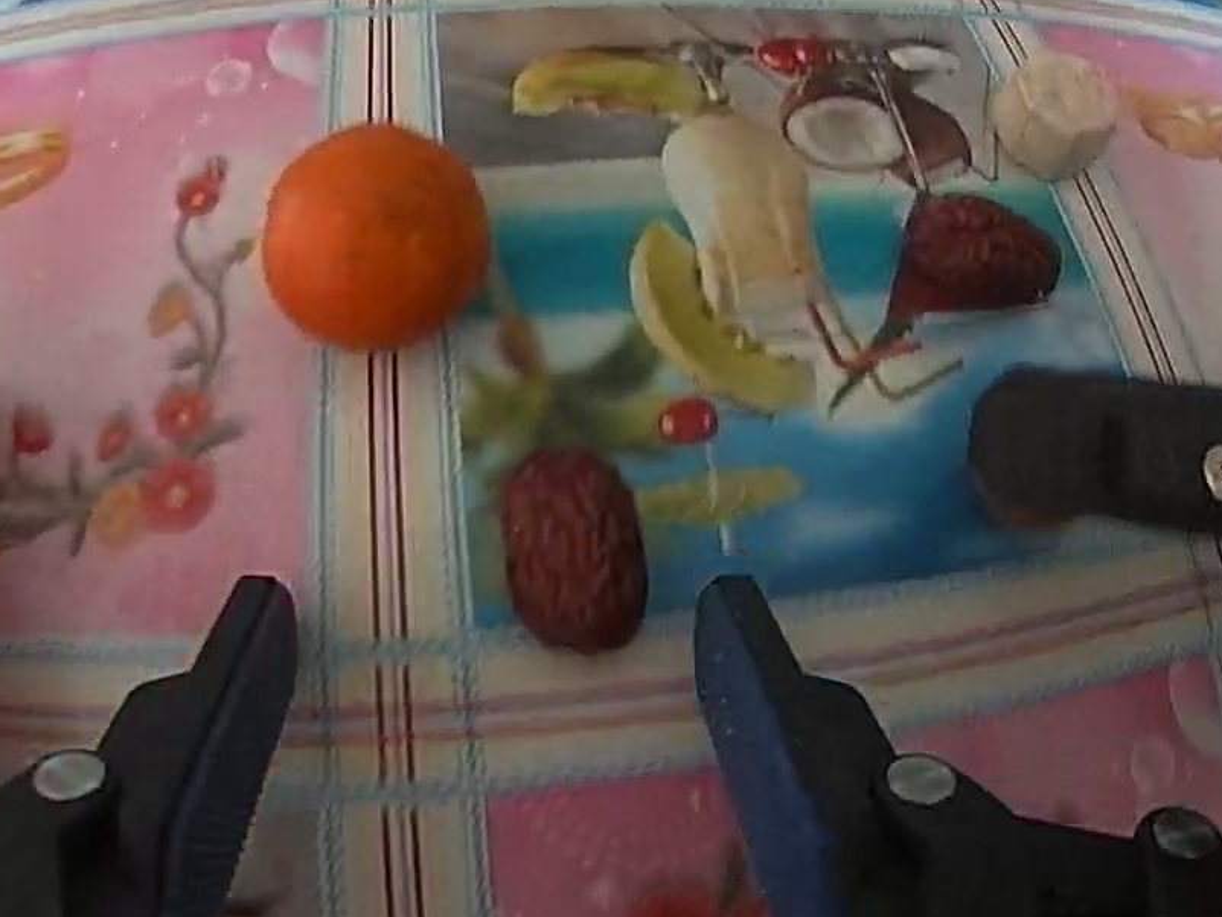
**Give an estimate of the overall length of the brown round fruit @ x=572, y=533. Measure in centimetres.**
2.6 centimetres.

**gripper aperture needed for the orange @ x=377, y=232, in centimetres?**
3.2 centimetres.

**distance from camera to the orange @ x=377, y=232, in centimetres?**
12.4 centimetres.

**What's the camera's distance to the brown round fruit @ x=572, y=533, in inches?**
4.6 inches.

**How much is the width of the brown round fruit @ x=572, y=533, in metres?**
0.017 metres.

